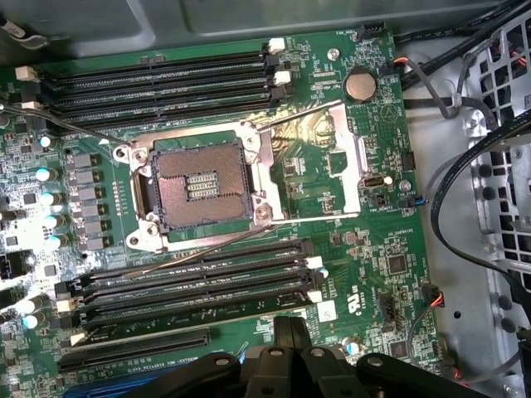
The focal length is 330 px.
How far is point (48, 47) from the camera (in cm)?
19.5
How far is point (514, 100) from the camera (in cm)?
21.0
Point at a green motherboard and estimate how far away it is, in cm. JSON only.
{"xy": [371, 244], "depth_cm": 22.3}
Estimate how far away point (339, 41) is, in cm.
22.1
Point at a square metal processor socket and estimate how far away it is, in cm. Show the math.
Pixel: (202, 186)
Edge pixels: (156, 192), (247, 180)
Size in the image = sqrt((247 - 156)^2 + (192 - 180)^2) = 92 px
Real size: about 5.8 cm
Distance = focal length * real size / size in the image = 330 * 5.8 / 92 = 20.8 cm
